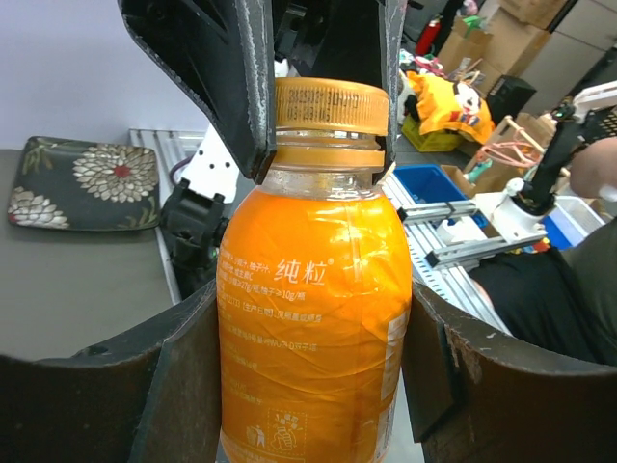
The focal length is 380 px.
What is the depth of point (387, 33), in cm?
11.8
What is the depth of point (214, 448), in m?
0.11
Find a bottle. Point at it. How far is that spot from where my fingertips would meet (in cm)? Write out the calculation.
Where the fingertips would meet: pixel (315, 280), depth ≈ 14.9 cm
Bottle: pixel (313, 267), depth ≈ 9.4 cm
Ahead = object depth − fingertip depth = 9.4 − 14.9 = -5.5 cm
Right of the fingertips ≈ -0.1 cm
Down from the fingertips ≈ -1.0 cm
Distance = √(ahead² + right² + down²) = √((-5.5)² + (-0.1)² + (-1.0)²) = 5.6 cm
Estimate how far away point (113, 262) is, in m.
0.54
